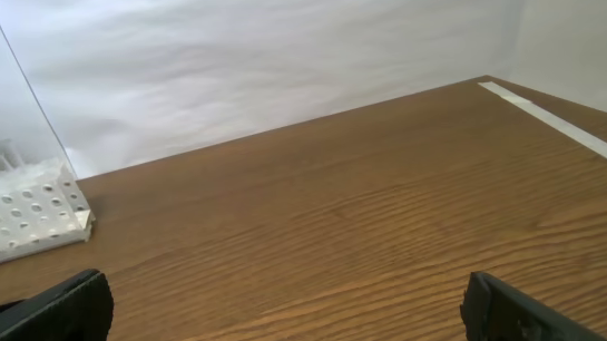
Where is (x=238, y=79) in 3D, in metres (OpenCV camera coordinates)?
(-0.106, -0.148, 0.595)

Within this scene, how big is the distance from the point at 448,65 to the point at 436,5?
4.52 inches

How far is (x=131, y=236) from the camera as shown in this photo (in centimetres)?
43.3

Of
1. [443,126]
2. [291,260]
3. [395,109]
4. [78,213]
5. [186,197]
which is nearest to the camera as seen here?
[291,260]

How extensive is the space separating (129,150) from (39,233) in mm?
208

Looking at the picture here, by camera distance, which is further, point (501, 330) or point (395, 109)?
point (395, 109)

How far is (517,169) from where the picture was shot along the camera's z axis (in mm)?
449

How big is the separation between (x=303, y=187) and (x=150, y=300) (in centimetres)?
22.5

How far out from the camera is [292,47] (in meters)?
0.595

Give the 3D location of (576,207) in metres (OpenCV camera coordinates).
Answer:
(0.275, 0.038, 0.378)

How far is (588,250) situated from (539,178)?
11.8cm

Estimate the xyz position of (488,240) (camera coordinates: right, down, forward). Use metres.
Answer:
(0.176, 0.067, 0.354)

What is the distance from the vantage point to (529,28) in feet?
2.354

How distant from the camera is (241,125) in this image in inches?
24.82

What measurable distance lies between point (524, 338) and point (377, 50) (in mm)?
622

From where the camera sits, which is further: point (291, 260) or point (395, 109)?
point (395, 109)

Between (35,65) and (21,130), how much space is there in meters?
0.106

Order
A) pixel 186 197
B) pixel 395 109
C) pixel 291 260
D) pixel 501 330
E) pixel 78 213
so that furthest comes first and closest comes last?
pixel 395 109 → pixel 186 197 → pixel 78 213 → pixel 291 260 → pixel 501 330

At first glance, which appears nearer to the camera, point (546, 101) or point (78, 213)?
point (78, 213)

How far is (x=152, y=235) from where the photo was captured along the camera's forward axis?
429 mm

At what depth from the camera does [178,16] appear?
0.532 meters

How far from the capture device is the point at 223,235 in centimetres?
41.1

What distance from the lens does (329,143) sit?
0.578 m
